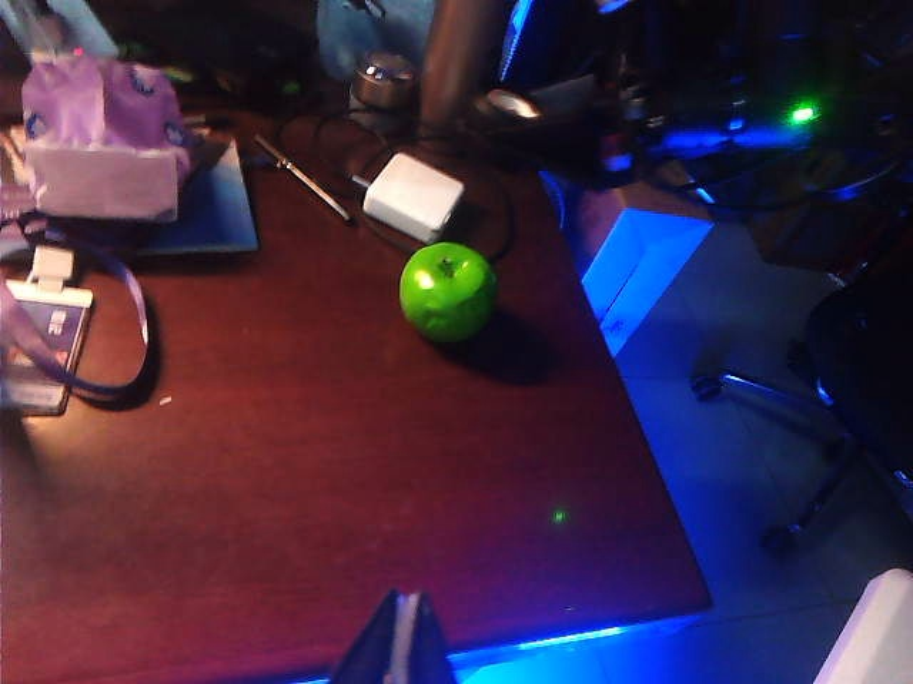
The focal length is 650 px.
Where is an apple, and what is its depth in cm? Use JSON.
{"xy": [448, 284], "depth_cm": 51.3}
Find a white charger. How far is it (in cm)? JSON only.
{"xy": [410, 195], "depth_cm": 62.4}
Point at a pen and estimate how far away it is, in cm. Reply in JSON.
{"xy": [283, 163], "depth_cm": 64.1}
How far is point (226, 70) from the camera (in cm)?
66.0
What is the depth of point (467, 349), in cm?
56.5
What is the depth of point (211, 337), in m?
0.502
